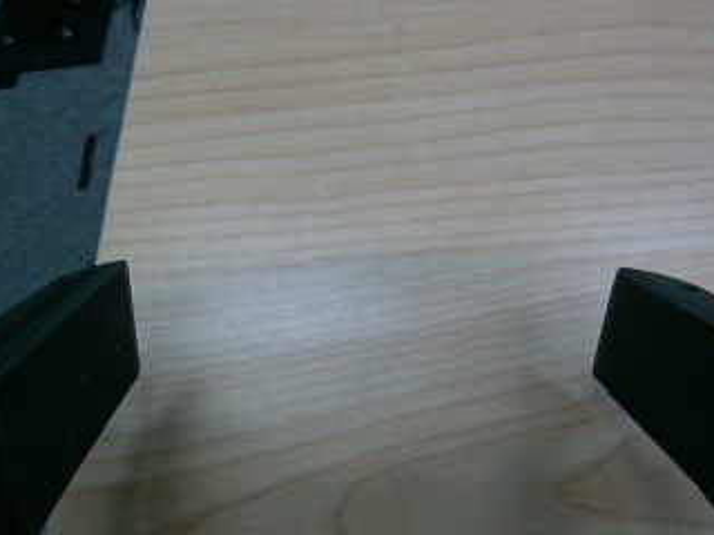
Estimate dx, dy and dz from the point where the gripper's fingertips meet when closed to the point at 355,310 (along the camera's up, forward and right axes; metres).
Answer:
(-0.003, 0.002, -0.002)

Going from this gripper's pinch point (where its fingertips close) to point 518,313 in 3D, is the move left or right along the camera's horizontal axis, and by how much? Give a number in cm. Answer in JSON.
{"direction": "right", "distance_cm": 3.6}

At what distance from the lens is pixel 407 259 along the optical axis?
12.2cm

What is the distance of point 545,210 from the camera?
12.9 cm

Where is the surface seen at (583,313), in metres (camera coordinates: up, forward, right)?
(-0.011, 0.115, 0.052)

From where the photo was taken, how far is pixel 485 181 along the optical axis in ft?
0.441

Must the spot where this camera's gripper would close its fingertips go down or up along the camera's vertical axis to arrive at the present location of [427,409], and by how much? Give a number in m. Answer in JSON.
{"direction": "down", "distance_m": 0.023}

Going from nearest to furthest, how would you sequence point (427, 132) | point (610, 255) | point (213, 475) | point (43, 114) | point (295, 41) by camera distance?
point (213, 475), point (610, 255), point (427, 132), point (295, 41), point (43, 114)

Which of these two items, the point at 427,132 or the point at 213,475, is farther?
the point at 427,132

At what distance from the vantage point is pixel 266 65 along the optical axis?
0.159 m

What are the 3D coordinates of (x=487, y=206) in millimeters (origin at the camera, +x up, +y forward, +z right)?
(16, 130, 34)

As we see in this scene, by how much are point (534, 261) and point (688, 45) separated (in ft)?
0.327

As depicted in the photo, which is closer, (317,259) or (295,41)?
(317,259)

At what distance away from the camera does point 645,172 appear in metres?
0.135

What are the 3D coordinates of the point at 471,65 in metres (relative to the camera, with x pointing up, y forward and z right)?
(0.064, 0.157, 0.036)

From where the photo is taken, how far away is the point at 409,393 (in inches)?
4.17

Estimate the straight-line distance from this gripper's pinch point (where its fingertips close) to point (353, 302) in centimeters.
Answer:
0.4

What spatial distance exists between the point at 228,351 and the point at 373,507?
46 millimetres

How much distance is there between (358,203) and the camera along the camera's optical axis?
13.1 cm

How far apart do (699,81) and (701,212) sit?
0.166ft

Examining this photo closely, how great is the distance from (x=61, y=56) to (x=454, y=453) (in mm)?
1290

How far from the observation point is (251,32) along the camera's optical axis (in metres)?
0.167

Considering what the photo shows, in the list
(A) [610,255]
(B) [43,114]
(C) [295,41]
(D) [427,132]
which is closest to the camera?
(A) [610,255]

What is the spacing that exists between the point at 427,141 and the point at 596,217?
49 mm

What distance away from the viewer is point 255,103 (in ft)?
0.494

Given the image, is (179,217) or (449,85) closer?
(179,217)

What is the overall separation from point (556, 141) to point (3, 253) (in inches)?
37.42
